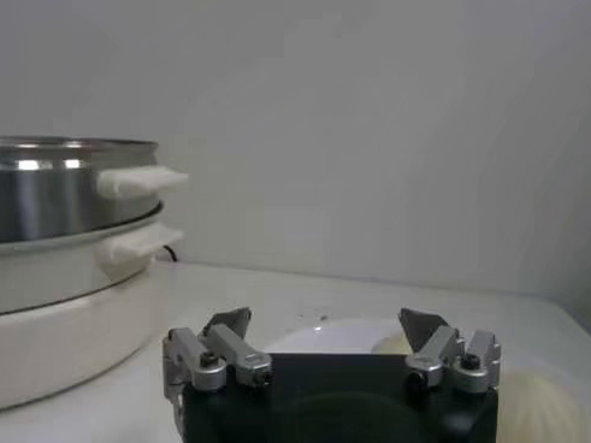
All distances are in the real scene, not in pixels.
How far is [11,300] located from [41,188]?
0.092 metres

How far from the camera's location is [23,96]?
761 mm

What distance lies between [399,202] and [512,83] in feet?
0.754

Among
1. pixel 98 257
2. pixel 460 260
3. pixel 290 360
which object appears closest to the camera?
pixel 290 360

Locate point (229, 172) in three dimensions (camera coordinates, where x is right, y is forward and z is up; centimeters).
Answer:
(-11.1, 68.1, 8.2)

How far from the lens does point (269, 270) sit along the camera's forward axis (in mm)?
700

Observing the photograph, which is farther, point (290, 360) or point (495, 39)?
point (495, 39)

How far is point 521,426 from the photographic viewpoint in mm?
301

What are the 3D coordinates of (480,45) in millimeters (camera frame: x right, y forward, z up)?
(262, 554, 248)

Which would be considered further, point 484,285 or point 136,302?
point 484,285

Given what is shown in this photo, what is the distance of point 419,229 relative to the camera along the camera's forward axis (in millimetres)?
625

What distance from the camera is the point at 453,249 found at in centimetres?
61.9

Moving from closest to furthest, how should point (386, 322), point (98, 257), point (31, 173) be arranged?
1. point (31, 173)
2. point (98, 257)
3. point (386, 322)

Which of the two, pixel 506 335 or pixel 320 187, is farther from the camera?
pixel 320 187

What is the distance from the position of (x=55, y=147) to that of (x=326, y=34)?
434mm

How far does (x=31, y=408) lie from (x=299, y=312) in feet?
1.010

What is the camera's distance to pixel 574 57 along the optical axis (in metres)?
0.530

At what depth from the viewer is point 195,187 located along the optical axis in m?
0.701

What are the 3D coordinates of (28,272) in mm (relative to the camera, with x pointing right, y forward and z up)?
(-210, 318, -40)

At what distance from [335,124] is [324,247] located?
0.656 feet

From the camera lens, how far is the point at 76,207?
1.078 feet

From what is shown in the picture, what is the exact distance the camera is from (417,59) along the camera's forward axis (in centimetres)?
57.7

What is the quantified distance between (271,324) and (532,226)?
41.3cm
